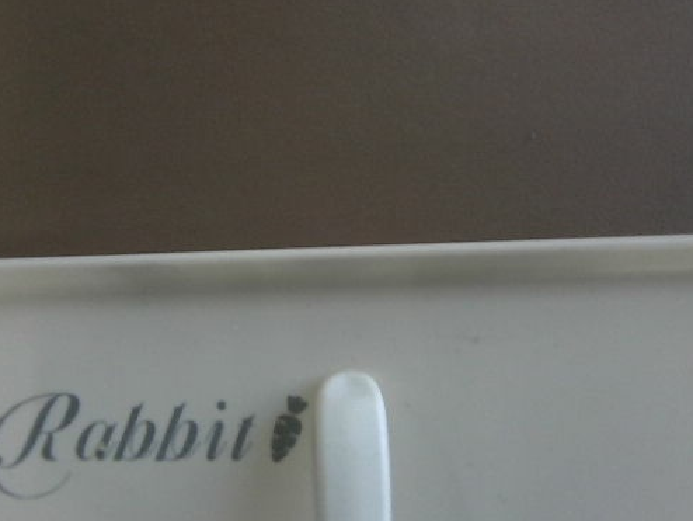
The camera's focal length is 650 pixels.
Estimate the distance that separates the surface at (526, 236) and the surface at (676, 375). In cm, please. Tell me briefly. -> approx 4.9 centimetres
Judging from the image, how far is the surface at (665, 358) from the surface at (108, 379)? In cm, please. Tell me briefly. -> 14.2 centimetres or so.
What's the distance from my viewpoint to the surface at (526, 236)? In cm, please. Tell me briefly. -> Somewhere near 16.8 centimetres.
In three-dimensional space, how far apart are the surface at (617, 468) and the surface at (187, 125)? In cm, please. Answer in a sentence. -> It's about 14.2 centimetres.
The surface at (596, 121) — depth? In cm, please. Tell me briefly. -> Close to 16.9 centimetres.
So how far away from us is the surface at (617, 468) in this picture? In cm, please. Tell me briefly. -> 16.1 centimetres or so.
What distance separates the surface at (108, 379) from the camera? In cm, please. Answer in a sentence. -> The surface at (108, 379) sits about 17.3 centimetres away.
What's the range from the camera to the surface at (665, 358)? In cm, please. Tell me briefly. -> Looks like 16.2 centimetres.
